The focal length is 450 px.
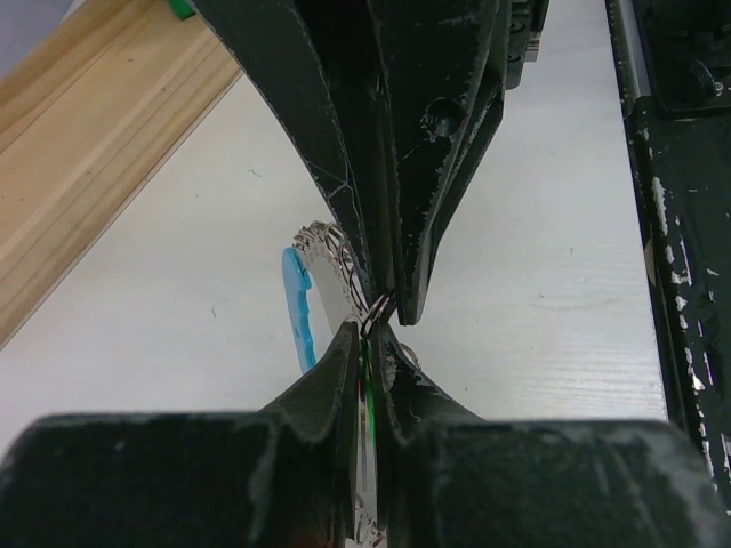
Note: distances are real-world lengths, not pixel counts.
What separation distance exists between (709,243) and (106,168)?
0.470 m

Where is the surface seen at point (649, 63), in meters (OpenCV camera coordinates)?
(0.217, -0.165, 0.346)

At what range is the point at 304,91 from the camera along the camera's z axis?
0.089 m

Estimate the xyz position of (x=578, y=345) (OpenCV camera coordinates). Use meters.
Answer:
(0.127, 0.045, 0.273)

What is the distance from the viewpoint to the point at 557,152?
33.9 cm

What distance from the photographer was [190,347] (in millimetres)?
336

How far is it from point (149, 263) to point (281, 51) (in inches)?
13.88

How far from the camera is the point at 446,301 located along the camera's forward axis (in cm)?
30.5

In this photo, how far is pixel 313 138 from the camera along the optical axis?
3.97 inches

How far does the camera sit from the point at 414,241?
118mm

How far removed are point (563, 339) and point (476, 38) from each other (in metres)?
0.244

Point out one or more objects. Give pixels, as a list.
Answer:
- green key (370, 395)

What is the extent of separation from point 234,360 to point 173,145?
0.794 feet

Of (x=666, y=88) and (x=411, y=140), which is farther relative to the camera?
(x=666, y=88)

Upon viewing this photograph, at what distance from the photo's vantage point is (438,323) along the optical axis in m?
0.300

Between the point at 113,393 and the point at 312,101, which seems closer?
the point at 312,101

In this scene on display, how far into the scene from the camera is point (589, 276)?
0.953 ft
